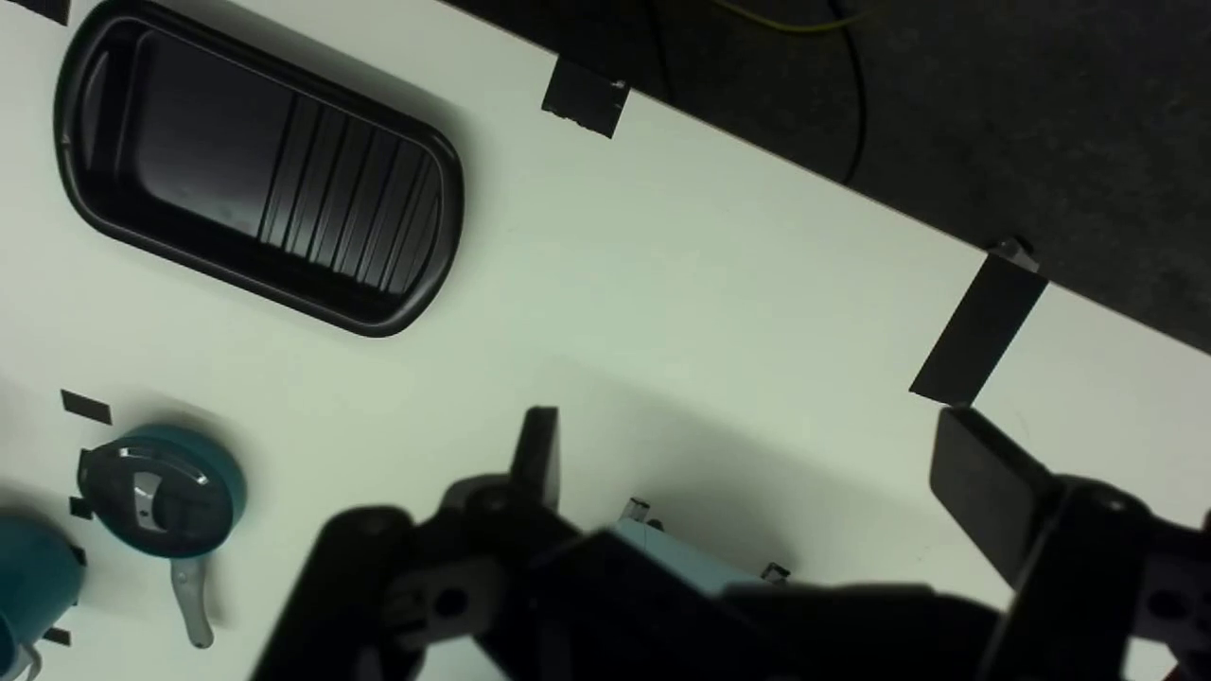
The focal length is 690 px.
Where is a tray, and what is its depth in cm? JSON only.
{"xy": [241, 168], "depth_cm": 46.6}
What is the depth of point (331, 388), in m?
0.530
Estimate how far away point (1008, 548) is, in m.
0.130
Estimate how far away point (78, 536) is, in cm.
58.5
